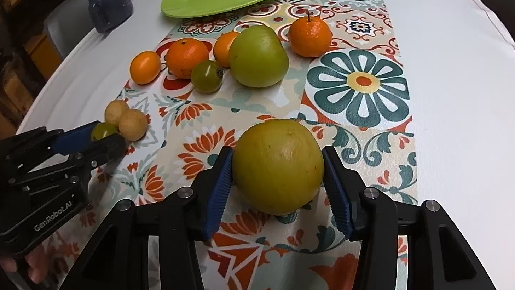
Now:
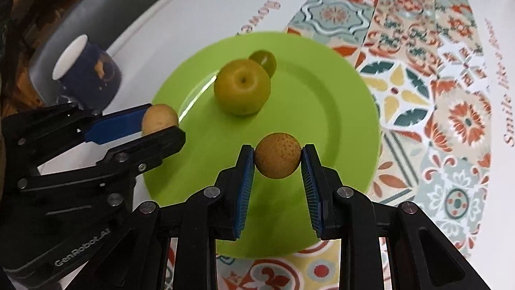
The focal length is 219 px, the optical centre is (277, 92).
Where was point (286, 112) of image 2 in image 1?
out of view
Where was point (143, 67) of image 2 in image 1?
[148, 2]
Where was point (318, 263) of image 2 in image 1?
[273, 18]
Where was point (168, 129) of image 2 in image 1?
moved
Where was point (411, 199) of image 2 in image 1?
out of view
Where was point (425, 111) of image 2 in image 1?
out of view
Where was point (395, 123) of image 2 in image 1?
out of view
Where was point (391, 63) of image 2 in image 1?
out of view
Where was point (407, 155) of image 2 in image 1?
out of view
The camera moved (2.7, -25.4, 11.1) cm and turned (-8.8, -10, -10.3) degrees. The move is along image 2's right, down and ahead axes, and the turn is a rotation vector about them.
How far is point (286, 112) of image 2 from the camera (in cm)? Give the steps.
In image 1: out of view, so can't triangulate
Depth by eye ≈ 19.8 cm
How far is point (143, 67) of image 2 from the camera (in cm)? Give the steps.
In image 1: (148, 2)
Lens distortion: too large to triangulate
Depth by eye ≈ 26.9 cm
